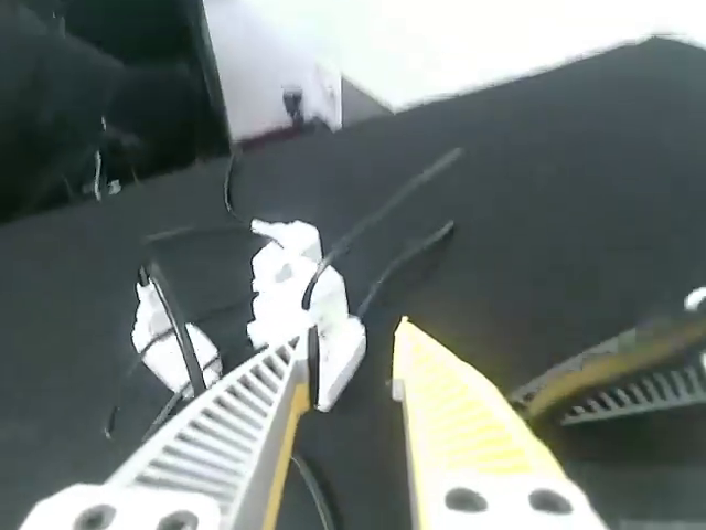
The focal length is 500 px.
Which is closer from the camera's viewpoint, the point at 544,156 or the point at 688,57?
the point at 544,156

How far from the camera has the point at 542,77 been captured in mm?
548

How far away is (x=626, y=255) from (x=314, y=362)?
0.30 m

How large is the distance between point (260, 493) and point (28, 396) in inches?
10.15

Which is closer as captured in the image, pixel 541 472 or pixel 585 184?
pixel 541 472

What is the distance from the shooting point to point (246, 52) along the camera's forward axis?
1428 millimetres

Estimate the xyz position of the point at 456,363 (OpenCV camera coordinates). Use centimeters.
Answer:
(2.4, 2.2, 10.7)

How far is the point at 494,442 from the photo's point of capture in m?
0.09

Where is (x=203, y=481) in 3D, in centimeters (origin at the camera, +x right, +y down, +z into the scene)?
(-2.2, 3.5, 7.9)

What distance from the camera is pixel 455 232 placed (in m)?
0.37

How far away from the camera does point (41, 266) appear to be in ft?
1.19

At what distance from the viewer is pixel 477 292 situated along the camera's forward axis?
324mm

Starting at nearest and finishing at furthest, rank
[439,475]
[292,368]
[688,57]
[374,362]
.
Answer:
[439,475]
[292,368]
[374,362]
[688,57]

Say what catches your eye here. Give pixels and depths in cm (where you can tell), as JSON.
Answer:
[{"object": "outlet block", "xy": [292, 292]}, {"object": "loose plug", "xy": [167, 343], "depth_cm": 28.0}]

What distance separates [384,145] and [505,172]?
11.1 centimetres

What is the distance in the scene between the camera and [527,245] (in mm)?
354

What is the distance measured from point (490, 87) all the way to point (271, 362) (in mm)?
504

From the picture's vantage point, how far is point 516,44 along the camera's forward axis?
0.89m
